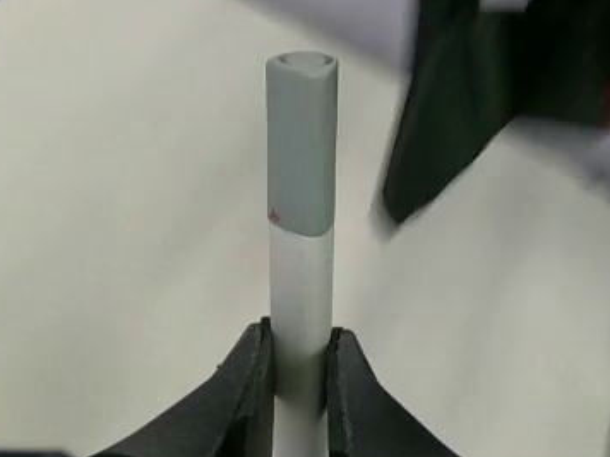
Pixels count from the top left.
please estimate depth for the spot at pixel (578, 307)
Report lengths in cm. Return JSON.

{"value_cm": 62.8}

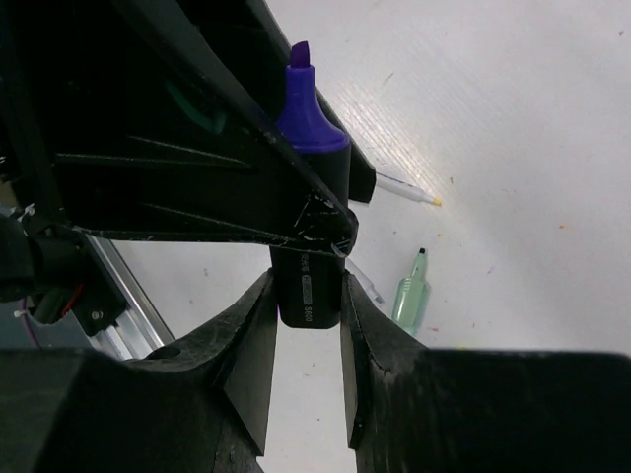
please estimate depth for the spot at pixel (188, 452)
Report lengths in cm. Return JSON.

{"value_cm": 5.8}

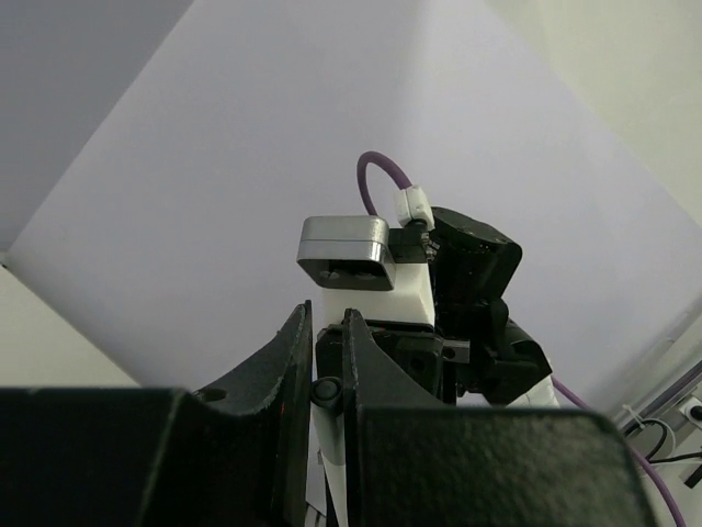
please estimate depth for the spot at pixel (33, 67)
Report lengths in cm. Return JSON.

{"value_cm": 55.5}

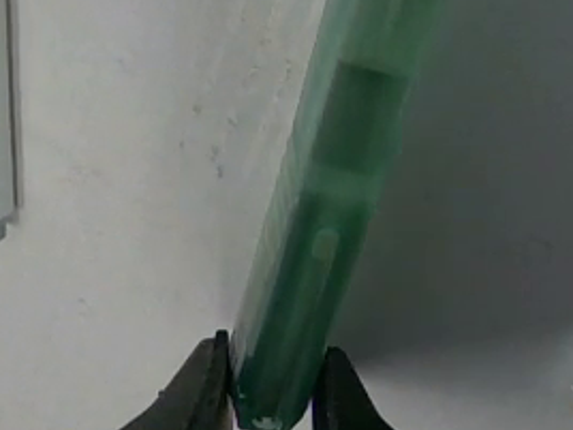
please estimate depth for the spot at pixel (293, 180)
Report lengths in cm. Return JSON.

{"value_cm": 11.1}

